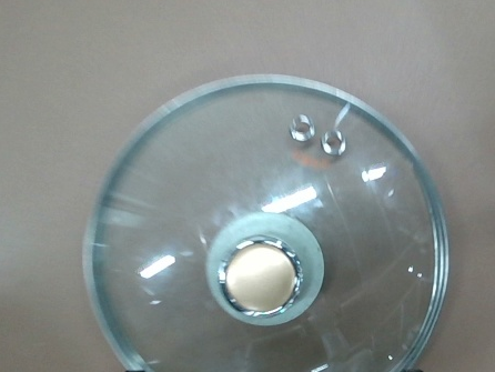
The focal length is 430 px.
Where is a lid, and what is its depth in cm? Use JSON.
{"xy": [266, 244], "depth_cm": 24.2}
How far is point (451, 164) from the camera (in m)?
0.287
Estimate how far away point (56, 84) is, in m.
0.281
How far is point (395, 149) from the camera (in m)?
0.285
